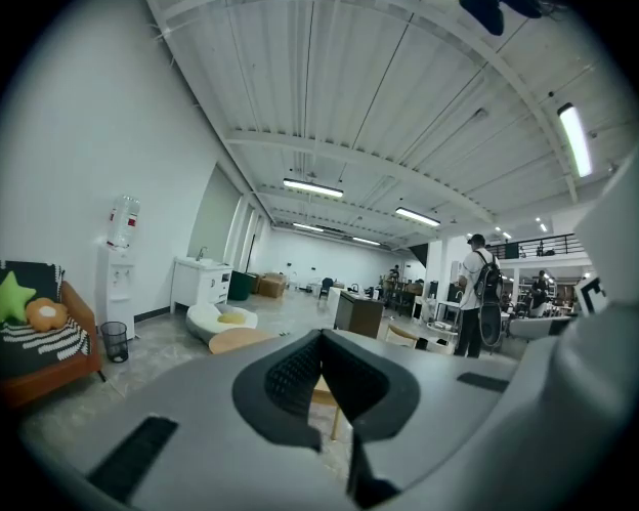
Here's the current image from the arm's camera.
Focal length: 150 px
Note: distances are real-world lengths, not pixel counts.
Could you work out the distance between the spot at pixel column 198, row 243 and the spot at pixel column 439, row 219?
5.44 m
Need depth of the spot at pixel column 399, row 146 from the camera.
1.74 m
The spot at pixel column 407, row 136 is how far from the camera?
1.53 m
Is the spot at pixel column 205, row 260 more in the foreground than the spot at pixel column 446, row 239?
yes
